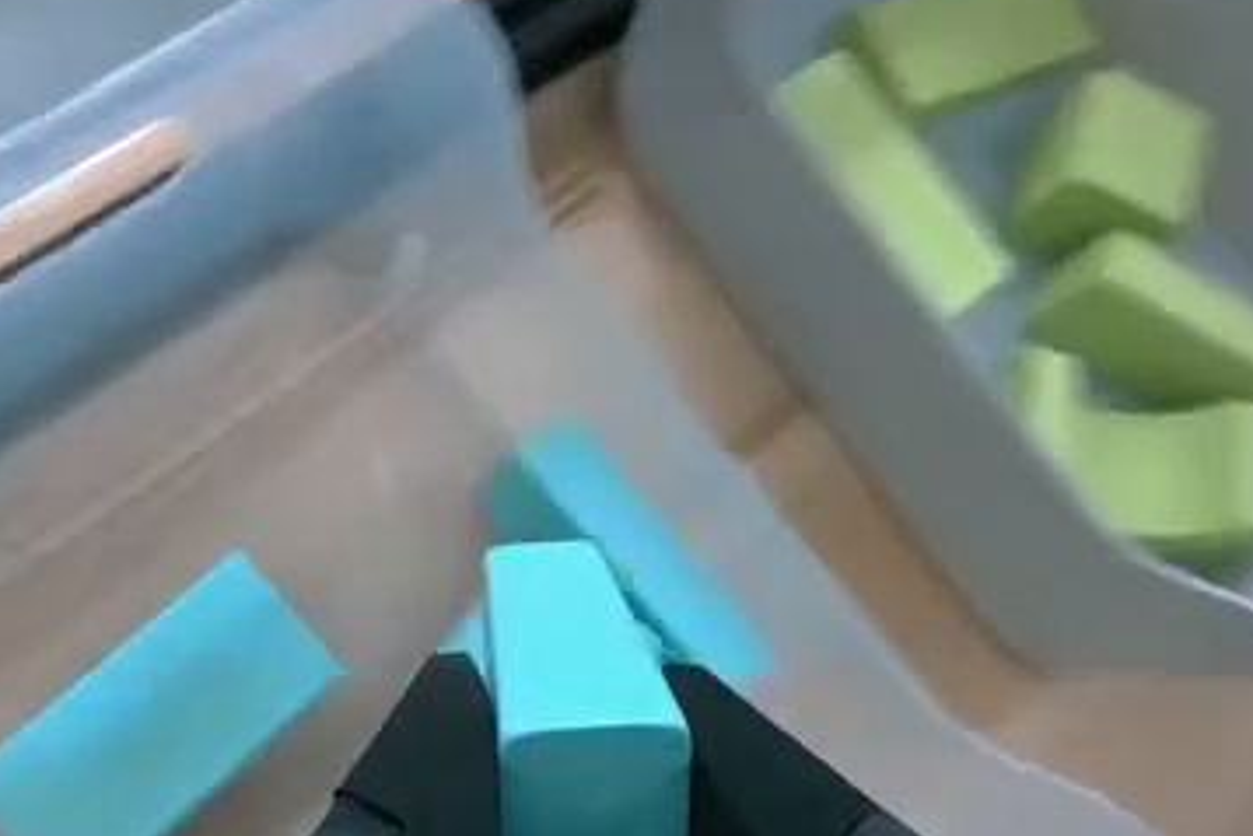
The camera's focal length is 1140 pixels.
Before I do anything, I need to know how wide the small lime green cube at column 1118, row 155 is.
1.5 inches
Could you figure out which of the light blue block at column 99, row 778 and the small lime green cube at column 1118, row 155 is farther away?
the small lime green cube
